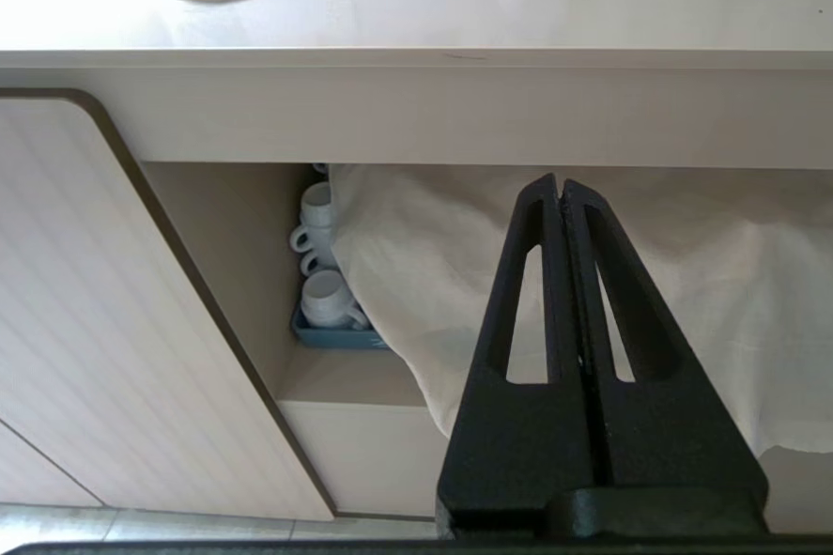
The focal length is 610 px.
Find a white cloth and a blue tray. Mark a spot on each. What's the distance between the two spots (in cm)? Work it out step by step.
White cloth: pixel (775, 251), depth ≈ 69.1 cm
Blue tray: pixel (324, 337), depth ≈ 83.8 cm
Difference across the image ≈ 56.8 cm
Depth difference = 83.8 − 69.1 = 14.7 cm
Total distance = √(difference across the image² + depth difference²) = √(56.8² + 14.7²) = 58.7 cm
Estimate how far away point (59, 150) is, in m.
0.514
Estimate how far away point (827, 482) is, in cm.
85.5
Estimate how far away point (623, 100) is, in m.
0.452
